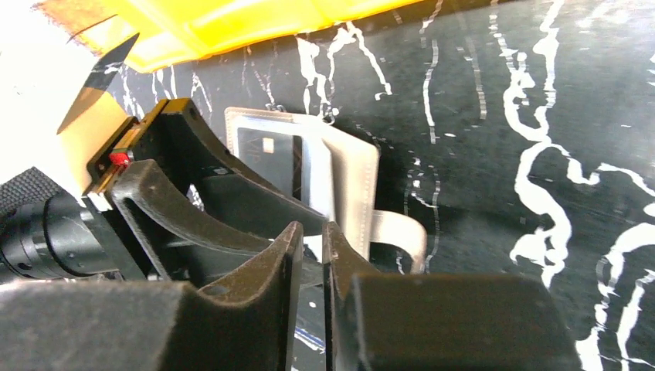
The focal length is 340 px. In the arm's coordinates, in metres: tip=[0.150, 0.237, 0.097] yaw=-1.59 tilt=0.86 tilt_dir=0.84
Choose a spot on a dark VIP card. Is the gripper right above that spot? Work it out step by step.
Dark VIP card: at (269, 150)
Going straight down, the gripper lands at: (404, 181)
Gap right in the picture ~ -0.105 m
Gap up in the picture ~ 0.007 m
Picture right, in the arm's axes = (cos(yaw), sin(yaw)) = (cos(-1.59), sin(-1.59)) = (-0.019, -1.000)
Picture up, in the arm's axes = (-sin(yaw), cos(yaw)) = (1.000, -0.019)
Move = gap right * picture right + gap up * picture up = -0.105 * (-0.019, -1.000) + 0.007 * (1.000, -0.019) = (0.009, 0.105) m
Target = tip + move = (0.150, 0.237) + (0.009, 0.105) = (0.159, 0.342) m
Length of the move = sqrt(0.009**2 + 0.105**2) = 0.105 m
Lined up (within 0.02 m)? 0.105 >= 0.02, so no
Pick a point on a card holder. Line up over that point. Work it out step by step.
Card holder: at (369, 226)
Going straight down, the gripper lands at: (404, 181)
Gap right in the picture ~ -0.010 m
Gap up in the picture ~ -0.026 m
Picture right, in the arm's axes = (cos(yaw), sin(yaw)) = (cos(-1.59), sin(-1.59)) = (-0.019, -1.000)
Picture up, in the arm's axes = (-sin(yaw), cos(yaw)) = (1.000, -0.019)
Move = gap right * picture right + gap up * picture up = -0.010 * (-0.019, -1.000) + (-0.026) * (1.000, -0.019) = (-0.026, 0.010) m
Target = tip + move = (0.150, 0.237) + (-0.026, 0.010) = (0.124, 0.247) m
Length of the move = sqrt((-0.026)**2 + 0.010**2) = 0.028 m
Lined up already (within 0.02 m)? 0.028 >= 0.02, so no
